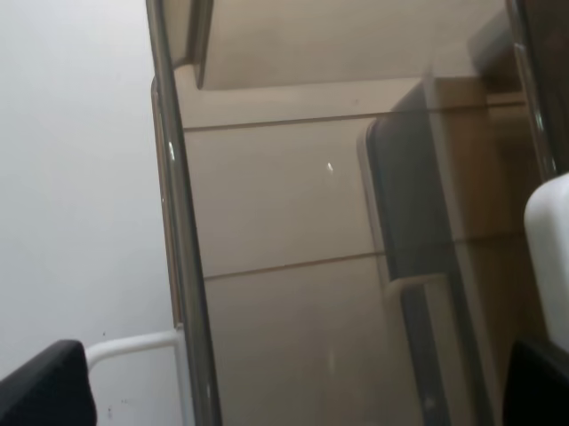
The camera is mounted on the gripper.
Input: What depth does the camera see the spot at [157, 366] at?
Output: 31.4 centimeters
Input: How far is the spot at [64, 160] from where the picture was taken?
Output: 32.2 centimeters
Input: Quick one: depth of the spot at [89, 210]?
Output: 32.0 centimeters
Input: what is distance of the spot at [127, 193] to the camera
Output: 32.6 centimeters
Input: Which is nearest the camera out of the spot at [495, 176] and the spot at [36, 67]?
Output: The spot at [495, 176]
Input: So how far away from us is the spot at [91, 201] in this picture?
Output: 32.1 centimeters
